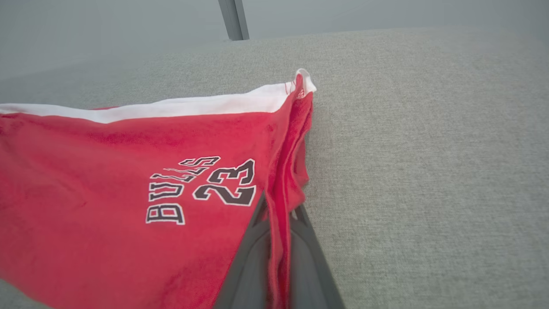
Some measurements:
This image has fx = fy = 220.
Is pixel x=219, y=103 nearer to the camera than the red cloth at x=126, y=194, or the other way round? the red cloth at x=126, y=194
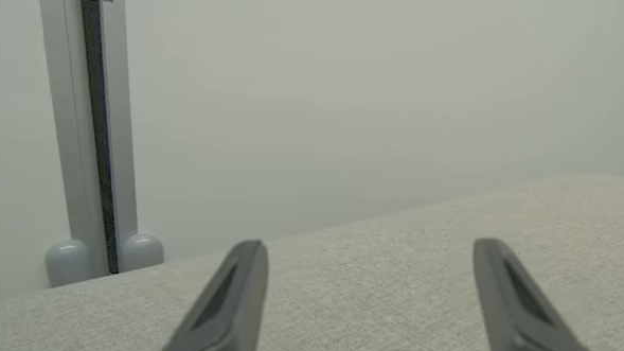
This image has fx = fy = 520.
Is the grey post at x=86, y=47 nearer to the camera than pixel x=300, y=213, or the other way round? the grey post at x=86, y=47
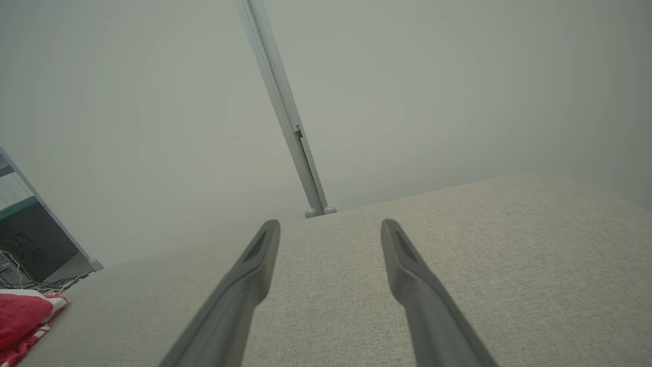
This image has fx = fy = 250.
Is pixel x=74, y=309 nearer to the camera than pixel x=213, y=202, or the other way round? pixel x=74, y=309
